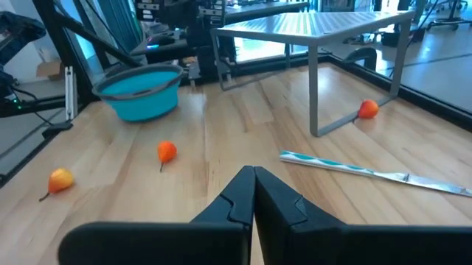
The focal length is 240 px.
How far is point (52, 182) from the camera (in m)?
0.345
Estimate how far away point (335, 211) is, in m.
0.259
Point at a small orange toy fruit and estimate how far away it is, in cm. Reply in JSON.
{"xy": [61, 177], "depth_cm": 34.9}
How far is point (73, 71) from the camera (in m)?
0.647
